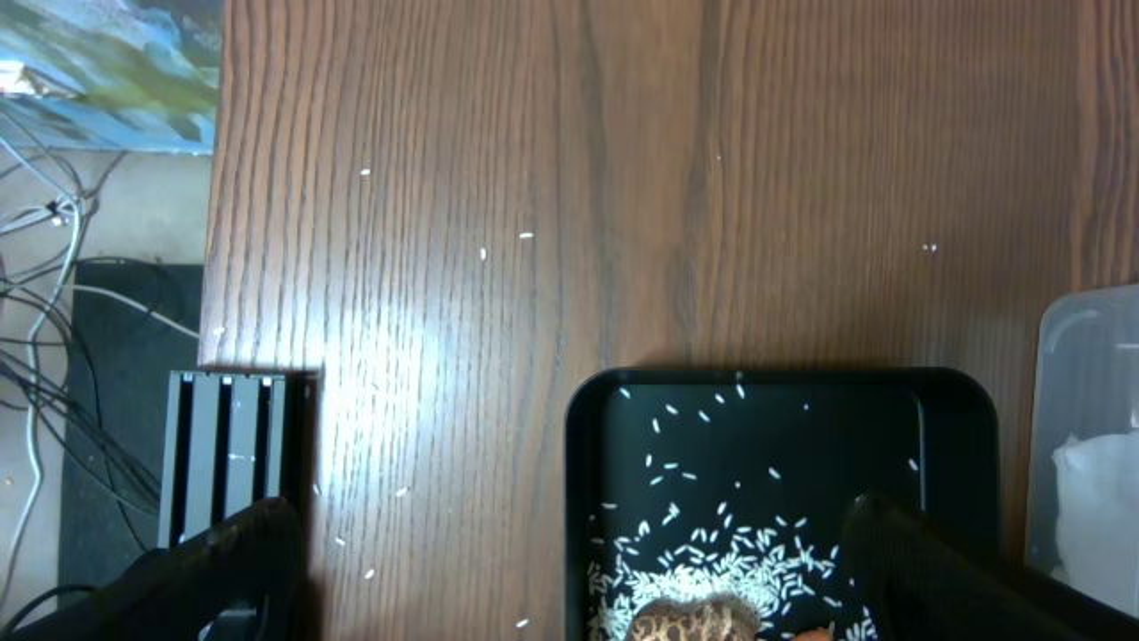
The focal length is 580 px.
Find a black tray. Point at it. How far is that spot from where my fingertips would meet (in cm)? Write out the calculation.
Where the fingertips would meet: at (567, 526), depth ≈ 9.5 cm
Black tray: at (844, 428), depth ≈ 28.6 cm
Forward = object depth - fingertip depth = 28.6 - 9.5 = 19.1 cm
Right of the fingertips ≈ 13.5 cm
Down from the fingertips ≈ 1.9 cm
Straight-line distance = √(forward² + right² + down²) = √(19.1² + 13.5² + 1.9²) = 23.5 cm
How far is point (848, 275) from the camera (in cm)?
29.1
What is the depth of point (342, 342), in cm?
29.9
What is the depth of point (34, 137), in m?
1.096
